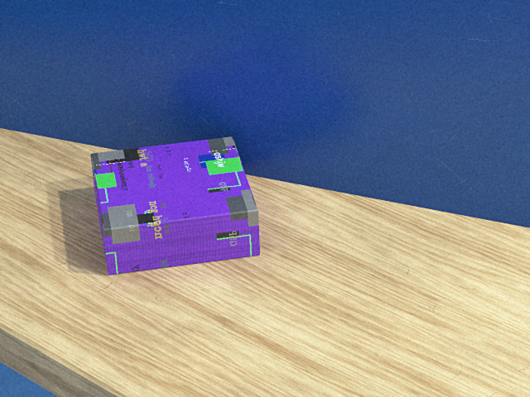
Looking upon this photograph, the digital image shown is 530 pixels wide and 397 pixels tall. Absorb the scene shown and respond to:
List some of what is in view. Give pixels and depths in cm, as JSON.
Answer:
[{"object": "box", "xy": [174, 205], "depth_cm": 82.5}]

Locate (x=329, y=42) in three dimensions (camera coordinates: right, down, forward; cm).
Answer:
(3.8, -9.2, 84.1)

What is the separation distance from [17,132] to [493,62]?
0.343m

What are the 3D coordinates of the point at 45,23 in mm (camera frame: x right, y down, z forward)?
(-141, -113, 918)

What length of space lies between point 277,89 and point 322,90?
3.0cm

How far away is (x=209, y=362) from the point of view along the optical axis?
0.751 metres

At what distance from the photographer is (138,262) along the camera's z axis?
82.2 centimetres

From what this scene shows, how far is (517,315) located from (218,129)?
0.237 metres

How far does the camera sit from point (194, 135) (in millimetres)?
916

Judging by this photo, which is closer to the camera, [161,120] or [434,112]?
[434,112]

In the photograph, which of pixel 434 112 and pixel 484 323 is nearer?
pixel 484 323

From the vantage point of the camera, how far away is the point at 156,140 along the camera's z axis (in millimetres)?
930

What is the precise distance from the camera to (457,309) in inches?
30.86

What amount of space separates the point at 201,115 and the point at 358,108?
10.8cm

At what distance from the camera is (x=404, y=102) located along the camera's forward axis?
0.841m

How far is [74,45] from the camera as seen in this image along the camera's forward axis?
917 mm

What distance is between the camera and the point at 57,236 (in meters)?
0.860
